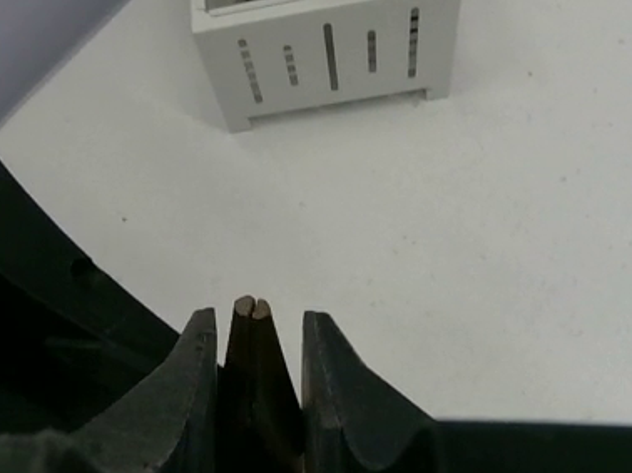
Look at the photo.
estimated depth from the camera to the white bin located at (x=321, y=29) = 46 cm.
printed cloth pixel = Printed cloth not visible.
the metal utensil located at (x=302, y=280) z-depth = Not in view.
